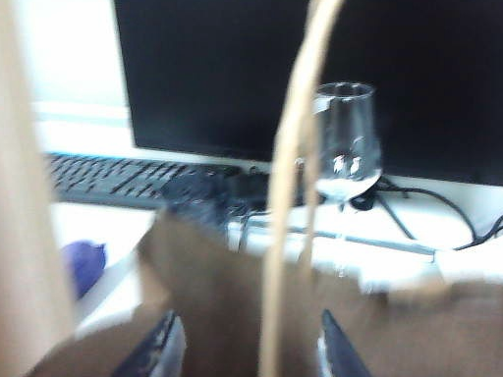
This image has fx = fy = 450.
Does the end effector have to travel left to line up with the black monitor @ (345, 35)? Reply YES or NO.
NO

Would a 70 centimeters advance of the TCP along its approach vector fall short of the black monitor @ (345, 35)? Reply YES or NO.
NO

